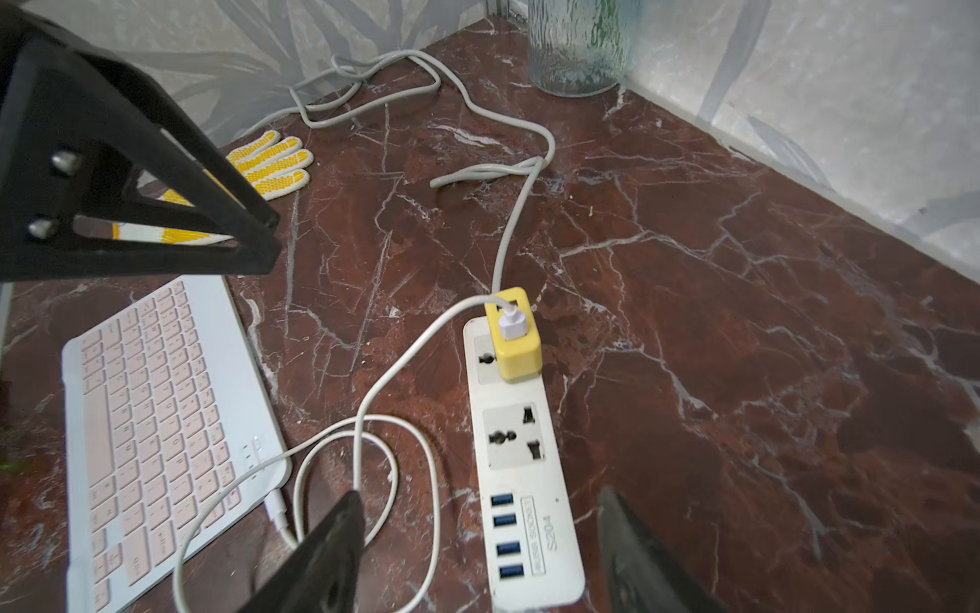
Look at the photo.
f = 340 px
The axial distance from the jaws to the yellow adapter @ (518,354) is 9.7 centimetres.
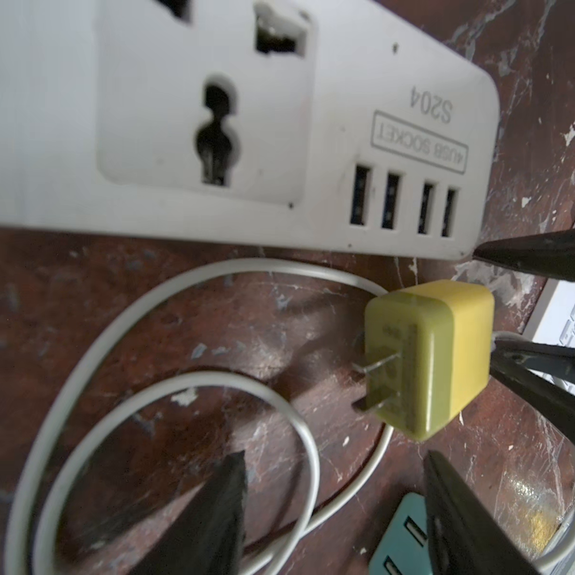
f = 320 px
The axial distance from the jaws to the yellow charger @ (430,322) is 1.7 centimetres.
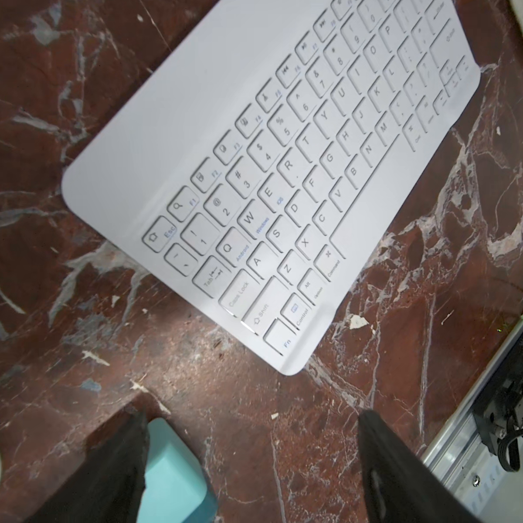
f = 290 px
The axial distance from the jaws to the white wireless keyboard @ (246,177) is 8.6 centimetres.
